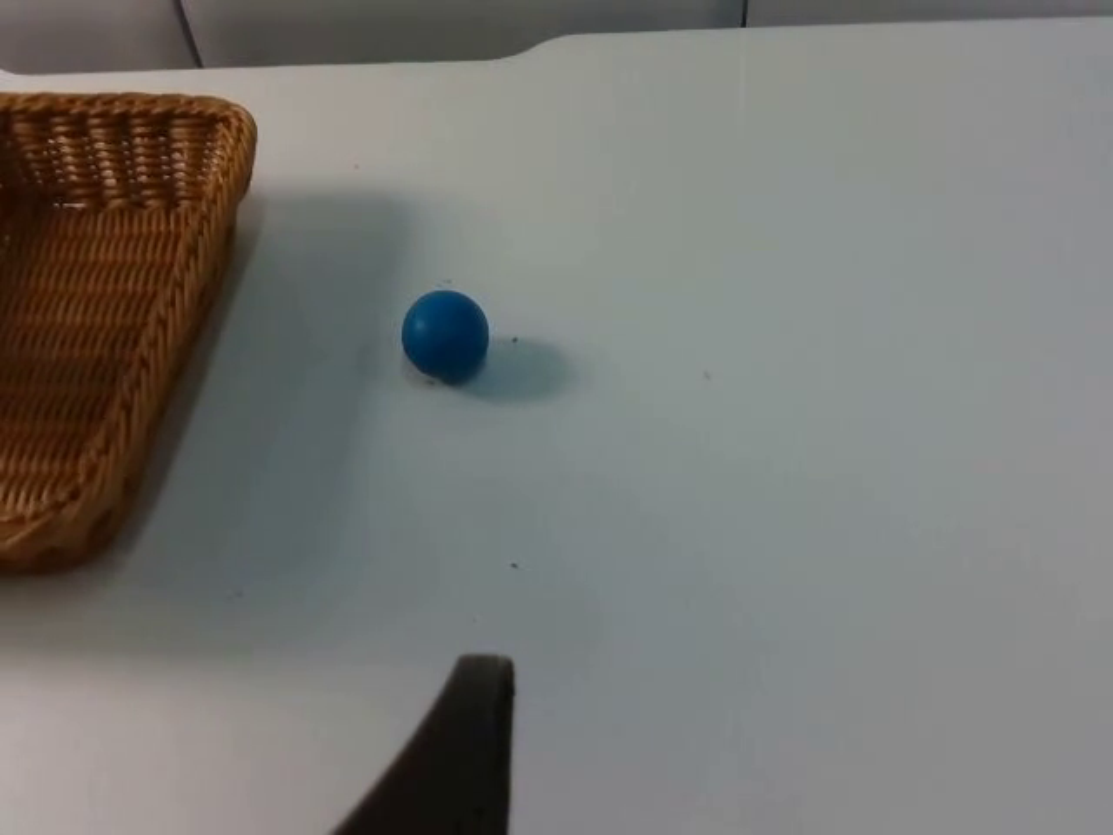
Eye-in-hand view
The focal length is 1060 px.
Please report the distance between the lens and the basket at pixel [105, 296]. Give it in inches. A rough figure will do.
I'd say 22 inches.
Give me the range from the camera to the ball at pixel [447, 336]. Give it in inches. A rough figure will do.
Estimated at 20 inches.
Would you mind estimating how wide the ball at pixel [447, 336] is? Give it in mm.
roughly 42 millimetres
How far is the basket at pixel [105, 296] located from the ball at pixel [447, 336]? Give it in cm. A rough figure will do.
Straight line: 20 centimetres.
